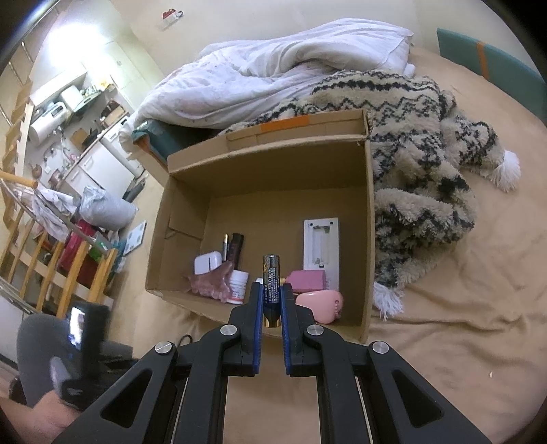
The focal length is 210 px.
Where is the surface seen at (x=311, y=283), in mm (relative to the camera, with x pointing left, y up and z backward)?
(-44, -52, -232)

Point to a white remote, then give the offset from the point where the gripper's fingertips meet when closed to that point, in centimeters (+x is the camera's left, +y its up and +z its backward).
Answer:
[321, 246], offset (-5.9, 2.5, -12.4)

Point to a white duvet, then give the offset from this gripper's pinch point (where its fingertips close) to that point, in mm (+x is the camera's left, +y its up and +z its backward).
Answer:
(274, 75), offset (-4, 578, -425)

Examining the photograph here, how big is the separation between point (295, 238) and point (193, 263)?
0.182 meters

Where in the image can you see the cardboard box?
(368, 239)

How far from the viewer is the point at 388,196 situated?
0.715 ft

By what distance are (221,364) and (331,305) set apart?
6.57 inches

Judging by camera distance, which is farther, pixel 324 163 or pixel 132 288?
pixel 132 288

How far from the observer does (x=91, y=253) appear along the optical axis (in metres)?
1.320

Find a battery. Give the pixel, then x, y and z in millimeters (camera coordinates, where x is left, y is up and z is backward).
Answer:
(271,283), at (1, -27, -121)

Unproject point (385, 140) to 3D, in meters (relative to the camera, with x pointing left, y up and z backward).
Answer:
(-0.183, 0.157, -0.280)

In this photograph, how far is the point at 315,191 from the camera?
0.965 ft

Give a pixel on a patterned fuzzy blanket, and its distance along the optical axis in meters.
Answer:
(420, 164), 0.209 meters

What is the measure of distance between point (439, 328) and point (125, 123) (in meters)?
1.111

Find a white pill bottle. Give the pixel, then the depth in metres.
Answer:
[238,287], 0.288 metres

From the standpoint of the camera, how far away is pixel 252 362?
2.65 inches

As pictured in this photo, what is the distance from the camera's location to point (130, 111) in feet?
7.008

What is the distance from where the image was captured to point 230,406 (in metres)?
0.209

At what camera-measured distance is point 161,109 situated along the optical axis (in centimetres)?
46.0

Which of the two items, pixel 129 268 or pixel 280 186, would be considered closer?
pixel 280 186

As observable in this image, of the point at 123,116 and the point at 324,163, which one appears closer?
the point at 324,163

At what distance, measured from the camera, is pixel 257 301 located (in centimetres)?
10.5

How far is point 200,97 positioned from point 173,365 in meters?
0.612
